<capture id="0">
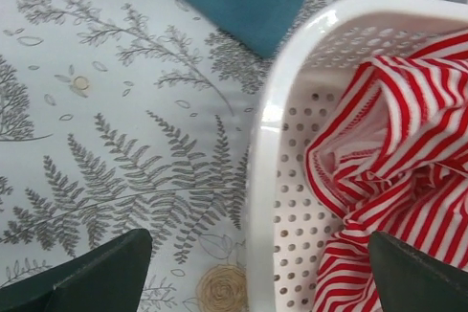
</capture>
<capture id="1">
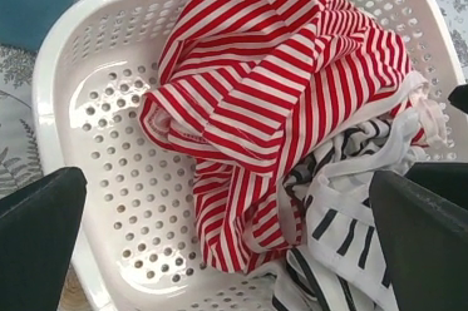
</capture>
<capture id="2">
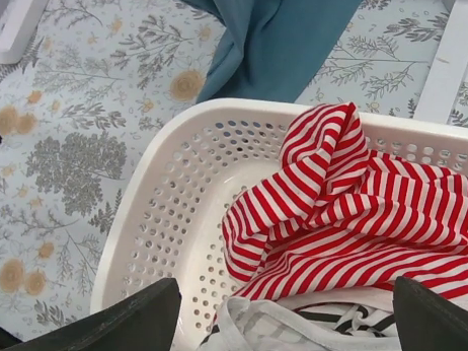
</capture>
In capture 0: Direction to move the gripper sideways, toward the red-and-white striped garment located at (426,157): right.
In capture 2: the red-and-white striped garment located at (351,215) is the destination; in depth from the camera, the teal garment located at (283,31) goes closer
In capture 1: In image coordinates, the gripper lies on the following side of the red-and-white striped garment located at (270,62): left.
